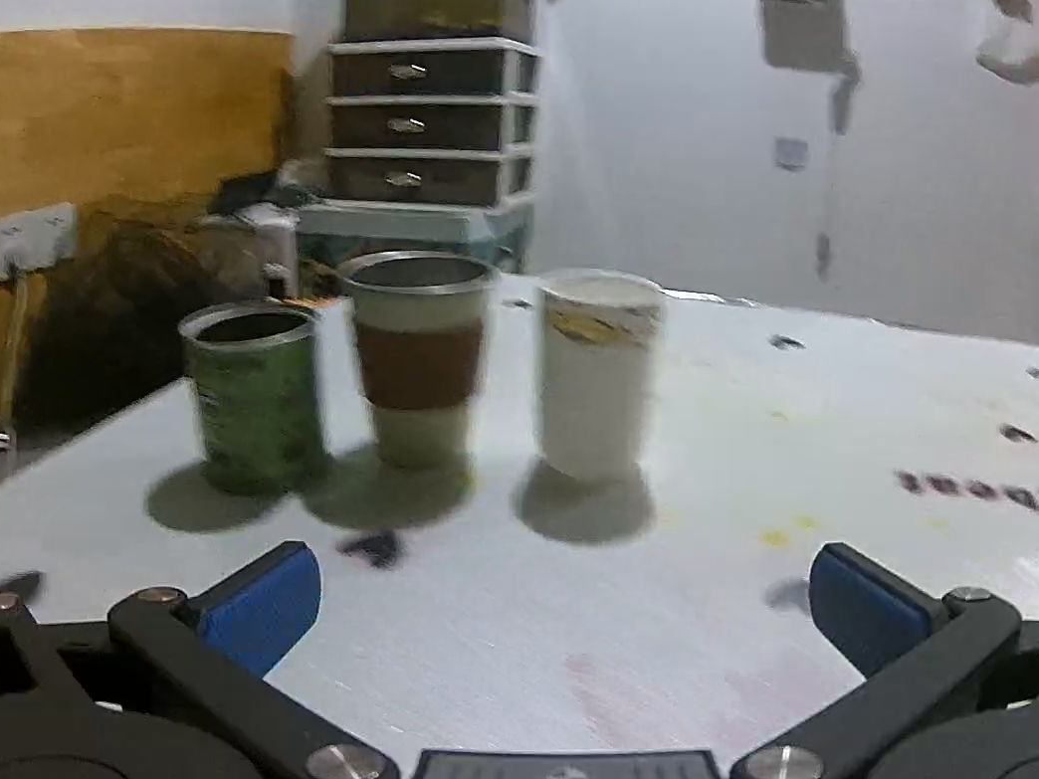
Which word wrongly describes where the green cup near 248,352 is relative to the white paper cup near 596,320, right or left?
(A) right (B) left
A
If this photo is mirrored horizontally, which side of the white paper cup near 596,320 will the green cup near 248,352 be on, left or right?
(A) left (B) right
B
